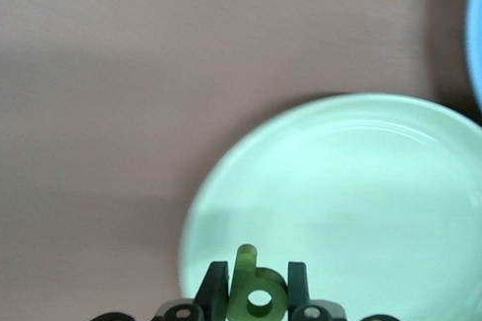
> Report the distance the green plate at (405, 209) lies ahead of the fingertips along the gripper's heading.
about 65 mm
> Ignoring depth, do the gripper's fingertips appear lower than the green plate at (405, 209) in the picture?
yes
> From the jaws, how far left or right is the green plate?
right by 85 mm
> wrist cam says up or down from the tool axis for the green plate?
up
